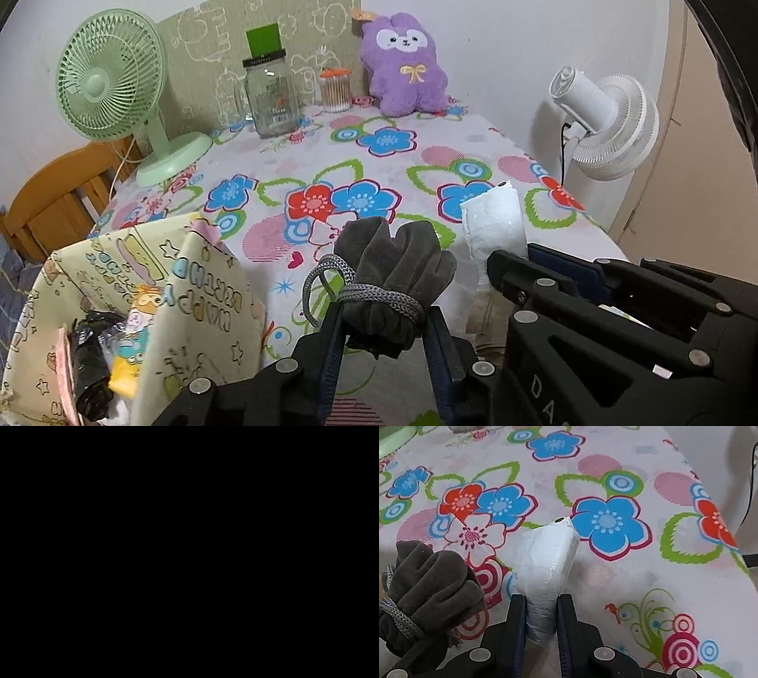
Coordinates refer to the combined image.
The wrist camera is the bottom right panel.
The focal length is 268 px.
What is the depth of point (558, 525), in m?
0.13
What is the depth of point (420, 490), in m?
0.33
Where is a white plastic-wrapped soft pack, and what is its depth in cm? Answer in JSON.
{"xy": [549, 560], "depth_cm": 12.3}
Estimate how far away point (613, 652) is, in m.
0.08
